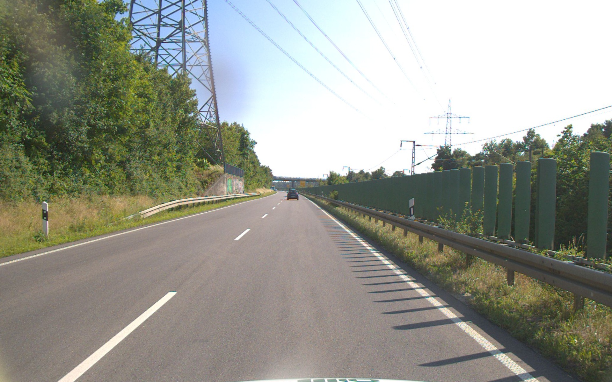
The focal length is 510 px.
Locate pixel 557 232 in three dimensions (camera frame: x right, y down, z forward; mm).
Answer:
(3338, 579, 6986)

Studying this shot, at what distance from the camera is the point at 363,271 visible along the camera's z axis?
32.4ft

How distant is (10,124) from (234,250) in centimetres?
1156

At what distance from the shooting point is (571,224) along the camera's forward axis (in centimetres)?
644

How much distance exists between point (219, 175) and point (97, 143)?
84.7ft

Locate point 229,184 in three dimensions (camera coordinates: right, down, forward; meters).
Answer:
(-8.50, -0.31, 53.33)

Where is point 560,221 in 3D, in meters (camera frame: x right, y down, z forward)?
(3.41, 0.44, 7.05)

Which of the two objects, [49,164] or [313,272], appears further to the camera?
[49,164]

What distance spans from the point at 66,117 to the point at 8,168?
149 inches

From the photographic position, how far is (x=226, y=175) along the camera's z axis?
169 feet

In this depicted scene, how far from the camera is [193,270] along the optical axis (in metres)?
9.67

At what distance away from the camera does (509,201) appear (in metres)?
8.45

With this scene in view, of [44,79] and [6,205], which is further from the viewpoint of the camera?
[44,79]

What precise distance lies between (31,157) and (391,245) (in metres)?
15.0

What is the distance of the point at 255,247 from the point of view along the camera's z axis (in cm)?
1349

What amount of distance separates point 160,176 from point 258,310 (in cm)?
3288

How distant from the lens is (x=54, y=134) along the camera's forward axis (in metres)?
21.1

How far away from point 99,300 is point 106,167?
69.1 ft

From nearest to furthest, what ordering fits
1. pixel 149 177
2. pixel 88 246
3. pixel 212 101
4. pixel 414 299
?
1. pixel 414 299
2. pixel 88 246
3. pixel 149 177
4. pixel 212 101

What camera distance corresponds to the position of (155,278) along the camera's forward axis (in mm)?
8730

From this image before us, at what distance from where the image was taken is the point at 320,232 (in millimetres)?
18762

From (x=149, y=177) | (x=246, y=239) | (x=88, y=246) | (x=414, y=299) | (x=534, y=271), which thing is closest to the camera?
(x=534, y=271)

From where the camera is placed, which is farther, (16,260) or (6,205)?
(6,205)
